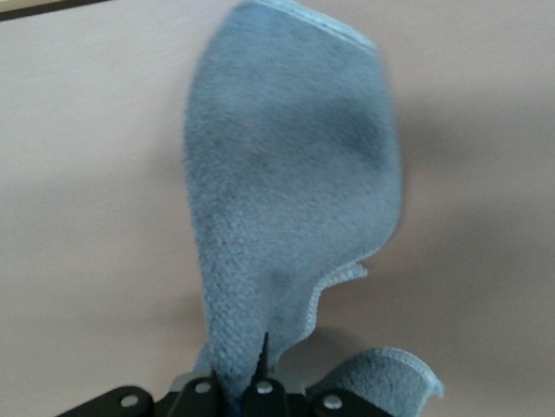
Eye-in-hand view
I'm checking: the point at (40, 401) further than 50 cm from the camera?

Nope.

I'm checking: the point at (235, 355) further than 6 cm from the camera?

Yep.

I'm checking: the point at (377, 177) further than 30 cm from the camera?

Nope.

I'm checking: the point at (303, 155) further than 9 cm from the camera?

Yep.

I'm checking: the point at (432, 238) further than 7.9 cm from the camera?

Yep.

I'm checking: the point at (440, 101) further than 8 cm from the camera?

Yep.

